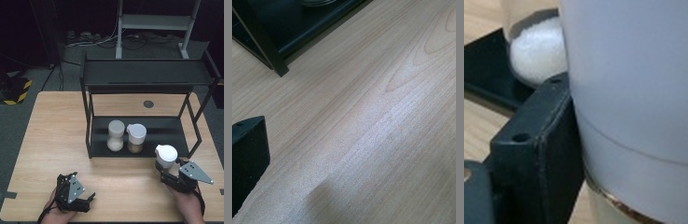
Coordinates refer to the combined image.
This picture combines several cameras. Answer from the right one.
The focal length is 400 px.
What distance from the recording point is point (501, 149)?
0.227 ft

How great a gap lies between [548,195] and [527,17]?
0.193m

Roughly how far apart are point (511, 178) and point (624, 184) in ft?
0.064

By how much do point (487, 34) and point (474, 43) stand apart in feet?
0.148

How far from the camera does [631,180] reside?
60mm

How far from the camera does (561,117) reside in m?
0.076

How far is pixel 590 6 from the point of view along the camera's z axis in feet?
0.159

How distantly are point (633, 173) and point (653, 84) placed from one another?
0.017 metres

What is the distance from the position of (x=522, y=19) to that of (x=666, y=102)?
217 mm

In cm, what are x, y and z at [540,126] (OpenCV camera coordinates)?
(-0.5, 0.2, 7.2)

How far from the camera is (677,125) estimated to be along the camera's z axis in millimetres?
49

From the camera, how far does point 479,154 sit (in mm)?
258

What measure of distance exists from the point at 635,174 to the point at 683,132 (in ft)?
0.041

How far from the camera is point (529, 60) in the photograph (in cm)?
26.6

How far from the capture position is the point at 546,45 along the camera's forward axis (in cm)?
25.7

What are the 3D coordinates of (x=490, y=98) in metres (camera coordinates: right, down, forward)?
(-0.053, -0.009, 0.284)

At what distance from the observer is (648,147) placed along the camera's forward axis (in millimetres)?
54

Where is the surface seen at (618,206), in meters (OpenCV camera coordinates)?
(0.007, 0.015, 0.067)
